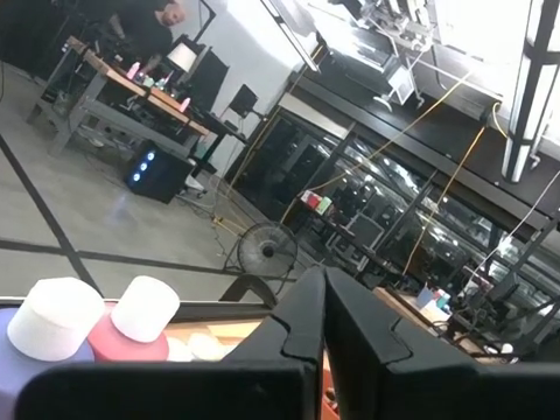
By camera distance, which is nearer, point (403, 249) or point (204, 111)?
point (204, 111)

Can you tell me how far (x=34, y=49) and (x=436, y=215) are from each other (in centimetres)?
440.5

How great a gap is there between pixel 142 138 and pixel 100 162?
0.46m

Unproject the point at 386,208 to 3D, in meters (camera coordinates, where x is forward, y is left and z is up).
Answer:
(4.286, -1.223, 0.020)

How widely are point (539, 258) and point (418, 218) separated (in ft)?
4.00

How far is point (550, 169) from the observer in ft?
12.06

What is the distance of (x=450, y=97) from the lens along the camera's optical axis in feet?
13.13

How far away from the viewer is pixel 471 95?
3745mm

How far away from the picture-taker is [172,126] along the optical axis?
3608mm

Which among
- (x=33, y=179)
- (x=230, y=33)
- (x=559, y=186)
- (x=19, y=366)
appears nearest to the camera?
(x=19, y=366)

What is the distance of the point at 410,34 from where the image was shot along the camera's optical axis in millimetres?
3268

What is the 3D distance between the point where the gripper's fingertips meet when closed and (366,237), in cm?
407.9

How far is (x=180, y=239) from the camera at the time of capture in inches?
124.96

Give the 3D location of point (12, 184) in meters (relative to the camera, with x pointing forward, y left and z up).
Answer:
(2.261, 1.568, 0.147)

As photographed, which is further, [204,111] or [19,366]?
[204,111]

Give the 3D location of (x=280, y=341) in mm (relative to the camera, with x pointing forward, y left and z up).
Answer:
(63, 0, -22)

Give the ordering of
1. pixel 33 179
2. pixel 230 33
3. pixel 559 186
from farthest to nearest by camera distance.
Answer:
pixel 230 33, pixel 559 186, pixel 33 179

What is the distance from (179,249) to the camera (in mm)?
2987

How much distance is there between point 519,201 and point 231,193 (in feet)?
10.95

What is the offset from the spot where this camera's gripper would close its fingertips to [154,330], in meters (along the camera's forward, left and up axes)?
(0.192, 0.113, -0.075)

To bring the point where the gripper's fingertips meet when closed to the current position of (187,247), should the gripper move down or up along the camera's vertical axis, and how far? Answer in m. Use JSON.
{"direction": "down", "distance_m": 0.289}

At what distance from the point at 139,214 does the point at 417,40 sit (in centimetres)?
279.0

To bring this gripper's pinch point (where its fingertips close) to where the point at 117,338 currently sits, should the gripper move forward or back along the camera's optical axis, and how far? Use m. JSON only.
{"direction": "forward", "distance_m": 0.179}

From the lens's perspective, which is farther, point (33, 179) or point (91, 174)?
point (91, 174)

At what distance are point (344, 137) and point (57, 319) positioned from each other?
4648 mm

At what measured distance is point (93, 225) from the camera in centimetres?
244.0

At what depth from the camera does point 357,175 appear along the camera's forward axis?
451.0 centimetres
